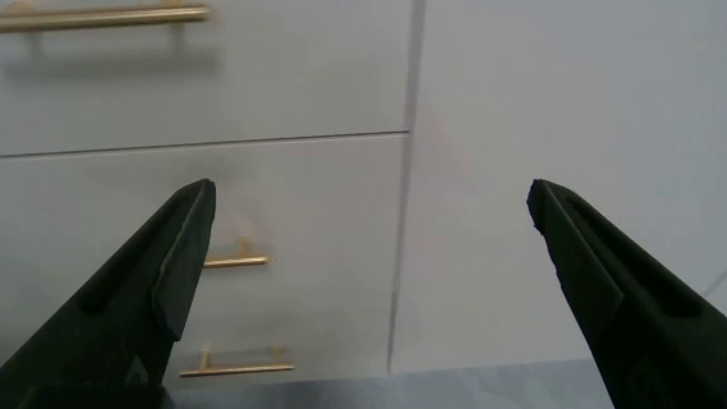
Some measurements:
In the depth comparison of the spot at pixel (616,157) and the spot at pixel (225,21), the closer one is the spot at pixel (225,21).
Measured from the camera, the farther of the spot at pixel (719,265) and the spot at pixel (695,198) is the spot at pixel (719,265).
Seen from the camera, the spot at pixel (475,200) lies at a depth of 38.2 centimeters.
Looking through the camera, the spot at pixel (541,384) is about 66.8 centimeters away.
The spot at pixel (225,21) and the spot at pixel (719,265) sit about 60.3 centimeters from each other.
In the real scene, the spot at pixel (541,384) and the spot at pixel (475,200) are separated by 44.1 centimeters, point to point.
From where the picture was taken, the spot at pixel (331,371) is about 64.0 centimeters away.
